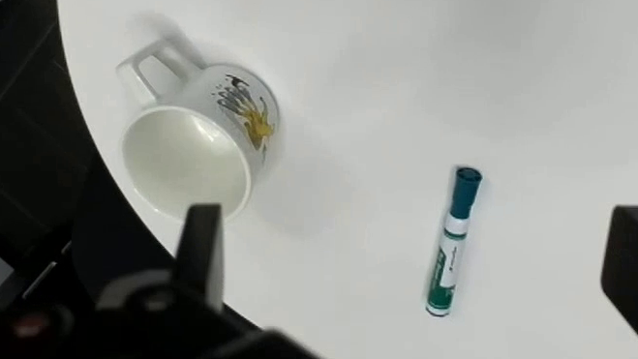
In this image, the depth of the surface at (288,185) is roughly 0.560 meters.
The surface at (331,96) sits 0.506 meters from the camera.
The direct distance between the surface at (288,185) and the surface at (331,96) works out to 0.089 meters.
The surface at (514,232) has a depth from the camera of 0.530 meters.
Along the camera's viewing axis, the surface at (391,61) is 0.480 meters out.
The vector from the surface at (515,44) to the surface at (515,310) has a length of 0.224 meters.
